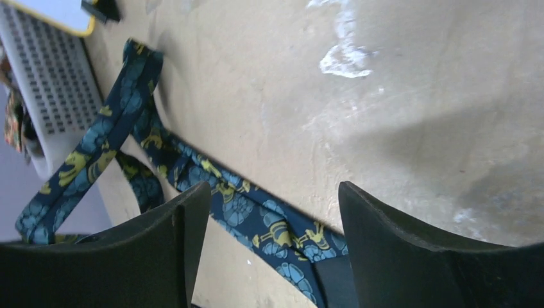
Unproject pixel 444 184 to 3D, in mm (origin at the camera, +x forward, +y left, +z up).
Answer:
(143, -87, -13)

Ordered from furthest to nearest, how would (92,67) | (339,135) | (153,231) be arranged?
(92,67) → (339,135) → (153,231)

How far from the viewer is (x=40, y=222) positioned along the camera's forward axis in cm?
26.2

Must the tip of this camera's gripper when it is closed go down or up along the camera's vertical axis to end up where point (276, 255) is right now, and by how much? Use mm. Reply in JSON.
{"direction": "down", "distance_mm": 67}

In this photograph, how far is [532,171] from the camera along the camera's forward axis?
118 mm

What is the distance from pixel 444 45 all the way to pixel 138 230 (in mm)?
146

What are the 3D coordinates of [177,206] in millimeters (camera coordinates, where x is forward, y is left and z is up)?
(105, 38, -18)

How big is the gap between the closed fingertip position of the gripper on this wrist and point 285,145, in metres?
0.07

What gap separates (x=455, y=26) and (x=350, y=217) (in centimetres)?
9.7

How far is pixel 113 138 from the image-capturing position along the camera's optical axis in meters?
0.28

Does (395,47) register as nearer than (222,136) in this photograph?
Yes

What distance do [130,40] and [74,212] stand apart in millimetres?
592

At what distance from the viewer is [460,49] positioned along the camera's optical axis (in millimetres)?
123

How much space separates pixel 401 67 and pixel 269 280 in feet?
0.76

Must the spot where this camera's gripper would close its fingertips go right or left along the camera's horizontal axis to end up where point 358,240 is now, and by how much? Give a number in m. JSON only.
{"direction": "right", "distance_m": 0.035}

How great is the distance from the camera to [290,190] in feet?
0.74

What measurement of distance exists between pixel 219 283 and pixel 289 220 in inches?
7.78

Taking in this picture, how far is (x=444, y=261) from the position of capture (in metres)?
0.06

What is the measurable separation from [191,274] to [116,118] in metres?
0.22

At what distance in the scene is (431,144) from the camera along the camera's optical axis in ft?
0.47

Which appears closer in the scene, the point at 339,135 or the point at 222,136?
the point at 339,135

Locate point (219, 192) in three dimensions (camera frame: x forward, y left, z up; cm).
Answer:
(27.6, 5.7, -3.4)

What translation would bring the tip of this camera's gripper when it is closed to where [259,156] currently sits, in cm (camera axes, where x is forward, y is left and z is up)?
(8.9, 1.4, 1.7)

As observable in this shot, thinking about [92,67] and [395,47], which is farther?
[92,67]

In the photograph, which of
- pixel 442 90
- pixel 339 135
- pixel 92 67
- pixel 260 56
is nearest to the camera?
pixel 442 90

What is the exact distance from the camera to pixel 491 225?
13.4 cm

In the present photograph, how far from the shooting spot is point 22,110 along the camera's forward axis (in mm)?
407
